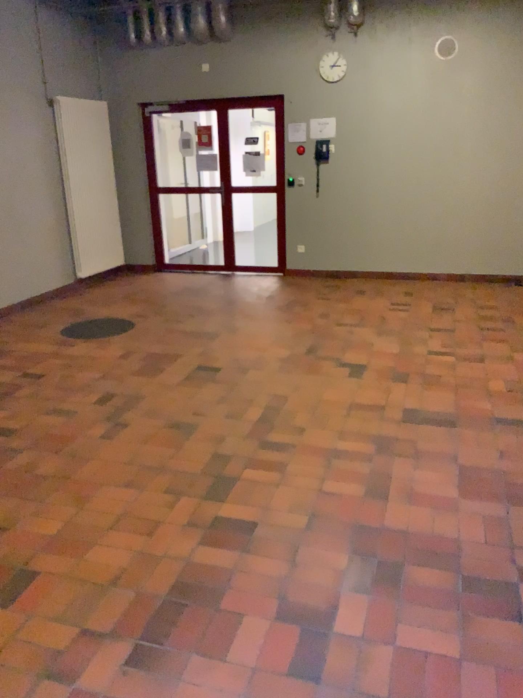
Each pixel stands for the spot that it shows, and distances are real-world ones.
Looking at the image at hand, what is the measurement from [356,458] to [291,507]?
0.56 metres

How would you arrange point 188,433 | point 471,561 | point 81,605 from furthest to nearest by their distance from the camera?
point 188,433 → point 471,561 → point 81,605

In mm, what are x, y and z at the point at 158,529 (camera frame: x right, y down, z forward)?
(-433, 793, 2471)

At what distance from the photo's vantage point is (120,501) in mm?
2674

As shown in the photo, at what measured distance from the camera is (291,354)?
4.55 m

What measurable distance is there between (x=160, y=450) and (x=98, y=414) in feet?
2.16

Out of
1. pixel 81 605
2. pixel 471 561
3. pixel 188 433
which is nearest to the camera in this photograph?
pixel 81 605

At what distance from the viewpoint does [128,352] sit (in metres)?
4.68

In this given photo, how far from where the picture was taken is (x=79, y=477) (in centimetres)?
289

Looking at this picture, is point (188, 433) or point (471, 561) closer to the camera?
point (471, 561)

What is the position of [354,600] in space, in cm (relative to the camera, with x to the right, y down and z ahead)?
(33, 91, 206)

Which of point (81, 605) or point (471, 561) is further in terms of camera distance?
point (471, 561)

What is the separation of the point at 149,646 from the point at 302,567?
632 mm

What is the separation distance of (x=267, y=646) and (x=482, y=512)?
3.81ft

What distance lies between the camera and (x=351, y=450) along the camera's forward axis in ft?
10.2

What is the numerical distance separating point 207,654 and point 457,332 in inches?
146

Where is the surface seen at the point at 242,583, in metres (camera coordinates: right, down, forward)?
(-0.07, 0.89, 2.15)

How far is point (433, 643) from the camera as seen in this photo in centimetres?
187

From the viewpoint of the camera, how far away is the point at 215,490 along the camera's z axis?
2752 millimetres

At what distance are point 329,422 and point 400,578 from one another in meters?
1.34

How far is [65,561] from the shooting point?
2283 mm

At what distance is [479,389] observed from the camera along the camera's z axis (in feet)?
12.5
